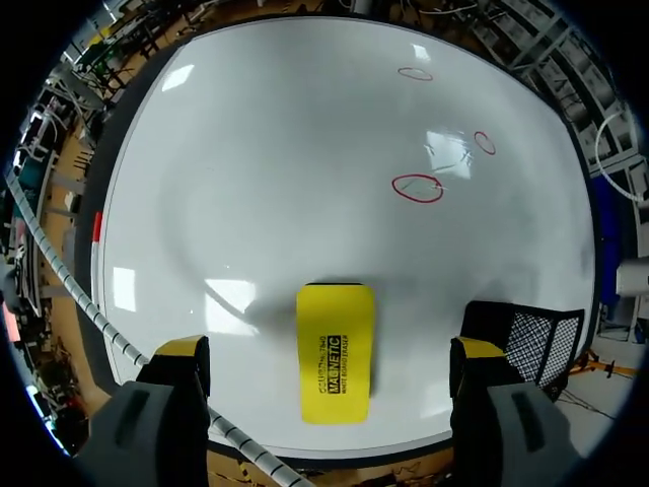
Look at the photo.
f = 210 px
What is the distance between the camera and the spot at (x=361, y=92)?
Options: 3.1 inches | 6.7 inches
6.7 inches
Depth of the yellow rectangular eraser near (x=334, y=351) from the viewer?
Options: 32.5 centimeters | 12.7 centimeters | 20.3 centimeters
12.7 centimeters
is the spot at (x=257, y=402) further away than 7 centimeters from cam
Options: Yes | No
Yes
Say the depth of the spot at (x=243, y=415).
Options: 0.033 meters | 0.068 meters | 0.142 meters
0.142 meters
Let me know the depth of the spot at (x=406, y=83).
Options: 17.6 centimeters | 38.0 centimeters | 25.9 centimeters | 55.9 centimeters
17.6 centimeters
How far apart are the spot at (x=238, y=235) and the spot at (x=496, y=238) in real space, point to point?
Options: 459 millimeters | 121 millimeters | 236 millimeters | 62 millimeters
236 millimeters
